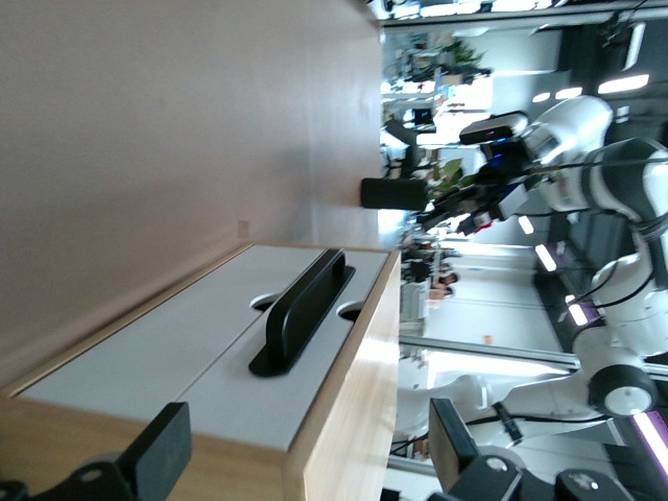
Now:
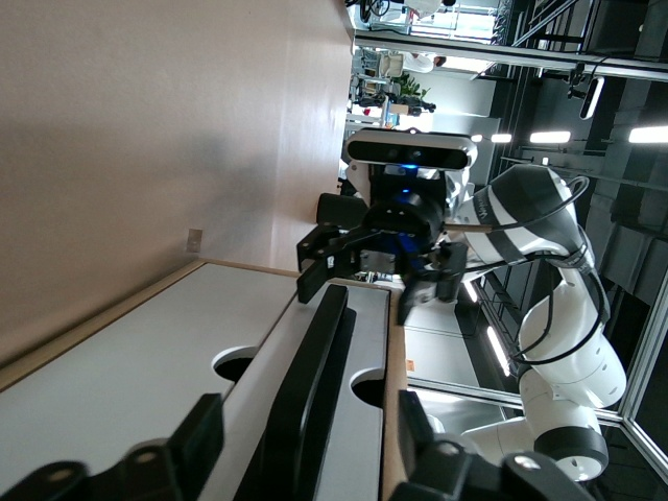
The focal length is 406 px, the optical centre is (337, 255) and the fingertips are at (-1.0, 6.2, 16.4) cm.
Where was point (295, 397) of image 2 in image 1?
[285, 306]
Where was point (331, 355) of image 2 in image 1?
[323, 291]
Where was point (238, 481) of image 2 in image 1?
[257, 354]
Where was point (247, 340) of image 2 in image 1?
[276, 290]
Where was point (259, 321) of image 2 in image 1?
[286, 278]
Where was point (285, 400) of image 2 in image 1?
[279, 308]
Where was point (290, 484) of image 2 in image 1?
[280, 351]
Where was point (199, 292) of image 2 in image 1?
[247, 264]
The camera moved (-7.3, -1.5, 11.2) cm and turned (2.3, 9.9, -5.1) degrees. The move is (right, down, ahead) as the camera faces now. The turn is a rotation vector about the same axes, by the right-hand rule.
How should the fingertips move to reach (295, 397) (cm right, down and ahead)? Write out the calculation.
Match in image 1: (285, 306)
Lens distortion: small
With the camera's turn undone = (285, 306) rotated by (-2.3, -9.9, 5.1) degrees = (206, 317)
Parallax in x = 206 - 295 = -89 px
Pixels from centre = 206 - 337 = -131 px
Depth = (focal length × move right - pixels from centre × move ahead) / parallax = (406 × (-7.3) - (-131) × 11.2) / (-89) = (-2963.8 - (-1467.2)) / (-89) = -1496.6 / (-89) = 16.8 cm
Right of the camera = (x - centre x) × depth / focal length = (295 - 337) × 16.8 / 406 = -1.7 cm
Down from the camera = (y - centre y) × depth / focal length = (397 - 255) × 16.8 / 406 = 5.9 cm
Offset = (right, down, depth) - fingertips = (-1.7, 5.9, 16.8) - (-1.0, 6.2, 16.4) = (-0.7, -0.3, 0.4) cm
Between the fingers? yes
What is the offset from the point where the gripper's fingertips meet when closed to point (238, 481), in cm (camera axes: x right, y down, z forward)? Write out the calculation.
Match in image 1: (257, 354)
Lens distortion: small
With the camera's turn undone = (257, 354) rotated by (-2.3, -9.9, 5.1) degrees = (170, 366)
Parallax in y = 366 - 481 = -115 px
Pixels from centre = 366 - 255 = 111 px
Depth = (focal length × move down - pixels from centre × move ahead) / parallax = (406 × (-1.5) - 111 × 11.2) / (-115) = (-609 - 1243.2) / (-115) = -1852.2 / (-115) = 16.1 cm
Right of the camera ≈ -4.0 cm
Down from the camera ≈ 9.1 cm
Offset = (right, down, depth) - fingertips = (-4.0, 9.1, 16.1) - (-1.0, 6.2, 16.4) = (-3.0, 2.9, -0.3) cm
Between the fingers? no
